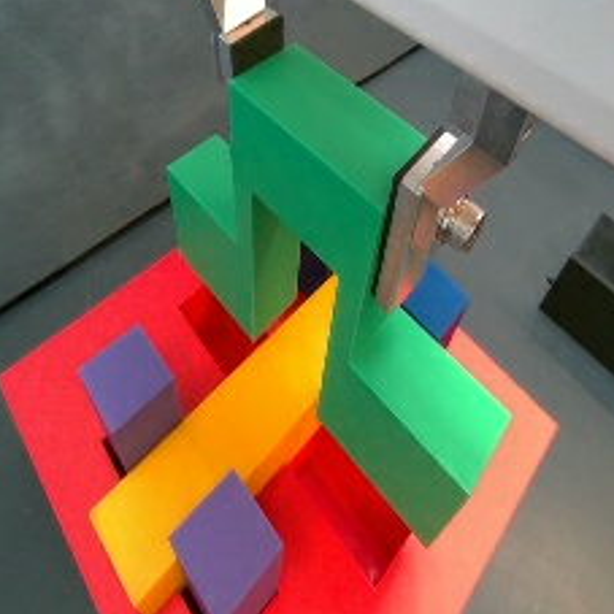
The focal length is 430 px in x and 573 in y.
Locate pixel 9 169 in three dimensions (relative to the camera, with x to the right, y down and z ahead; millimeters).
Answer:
(-224, -78, 306)

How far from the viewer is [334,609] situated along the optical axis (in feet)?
0.643

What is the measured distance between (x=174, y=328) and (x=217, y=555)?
13.2cm

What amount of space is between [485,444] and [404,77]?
0.468 m

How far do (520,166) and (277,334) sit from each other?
36.6cm

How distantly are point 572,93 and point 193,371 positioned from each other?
21.8 centimetres

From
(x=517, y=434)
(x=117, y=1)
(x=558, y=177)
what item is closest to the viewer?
(x=517, y=434)

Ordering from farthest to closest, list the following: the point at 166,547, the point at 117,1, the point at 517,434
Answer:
the point at 117,1
the point at 517,434
the point at 166,547

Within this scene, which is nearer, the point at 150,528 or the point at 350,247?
the point at 350,247

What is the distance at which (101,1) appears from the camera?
0.336 m

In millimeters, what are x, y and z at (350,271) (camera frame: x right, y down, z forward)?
(13, -8, 130)

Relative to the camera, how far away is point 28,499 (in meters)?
0.253

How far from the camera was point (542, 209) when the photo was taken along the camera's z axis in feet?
1.421

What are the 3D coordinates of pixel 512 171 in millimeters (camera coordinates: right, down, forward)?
(222, -110, 460)

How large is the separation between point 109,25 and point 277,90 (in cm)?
28.6

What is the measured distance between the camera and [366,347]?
0.160 meters

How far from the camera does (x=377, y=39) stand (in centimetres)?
51.6

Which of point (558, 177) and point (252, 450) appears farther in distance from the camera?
point (558, 177)

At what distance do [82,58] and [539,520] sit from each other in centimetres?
42.2

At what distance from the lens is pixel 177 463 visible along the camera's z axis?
190mm

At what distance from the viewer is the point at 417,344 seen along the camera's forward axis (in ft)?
0.535

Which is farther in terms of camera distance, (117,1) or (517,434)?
(117,1)

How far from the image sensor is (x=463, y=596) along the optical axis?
0.671 feet
